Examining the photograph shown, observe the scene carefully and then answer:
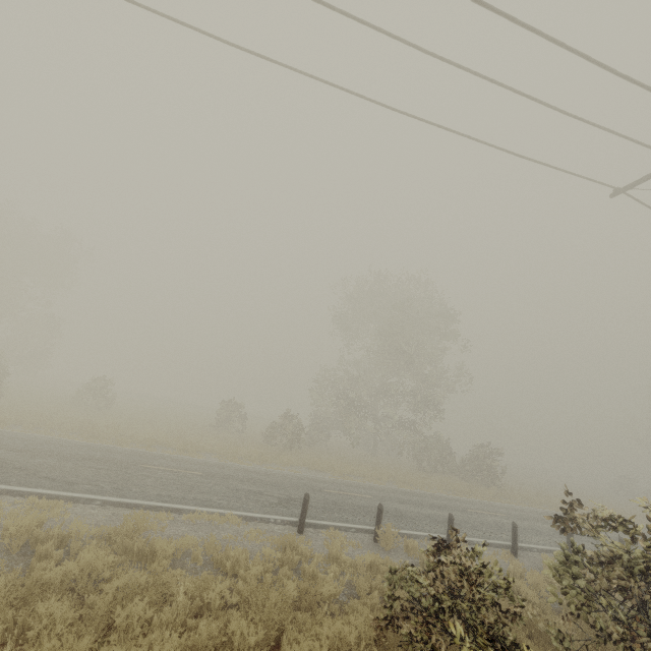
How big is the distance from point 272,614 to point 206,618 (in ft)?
3.39

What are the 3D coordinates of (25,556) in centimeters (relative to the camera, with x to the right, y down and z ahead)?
(-544, 420, 591)

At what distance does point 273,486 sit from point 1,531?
8448 millimetres

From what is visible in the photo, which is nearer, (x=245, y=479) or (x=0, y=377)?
(x=245, y=479)

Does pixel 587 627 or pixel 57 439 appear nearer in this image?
pixel 587 627

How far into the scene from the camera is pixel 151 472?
1170 centimetres

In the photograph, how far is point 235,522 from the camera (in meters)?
9.21

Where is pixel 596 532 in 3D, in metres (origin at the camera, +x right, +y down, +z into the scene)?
(4.80, 3.67, 5.77)

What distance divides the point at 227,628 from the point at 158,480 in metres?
7.09

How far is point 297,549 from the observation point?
792 cm

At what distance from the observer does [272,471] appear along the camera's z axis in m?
16.2

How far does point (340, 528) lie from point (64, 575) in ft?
23.9

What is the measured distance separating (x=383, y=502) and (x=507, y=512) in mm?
8178

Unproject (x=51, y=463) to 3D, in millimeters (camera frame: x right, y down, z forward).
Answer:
(-8882, 4466, 10547)

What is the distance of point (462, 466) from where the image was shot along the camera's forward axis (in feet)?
91.6

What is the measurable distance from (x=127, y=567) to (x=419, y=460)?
28284 millimetres

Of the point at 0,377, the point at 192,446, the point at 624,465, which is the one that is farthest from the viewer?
the point at 624,465

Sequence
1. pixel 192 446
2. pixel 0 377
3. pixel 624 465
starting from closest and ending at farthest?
pixel 192 446
pixel 0 377
pixel 624 465

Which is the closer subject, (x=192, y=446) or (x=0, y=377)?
(x=192, y=446)

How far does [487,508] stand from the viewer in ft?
57.0

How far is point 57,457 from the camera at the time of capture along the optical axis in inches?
445

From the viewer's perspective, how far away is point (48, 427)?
645 inches

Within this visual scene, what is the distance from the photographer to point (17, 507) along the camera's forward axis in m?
7.28
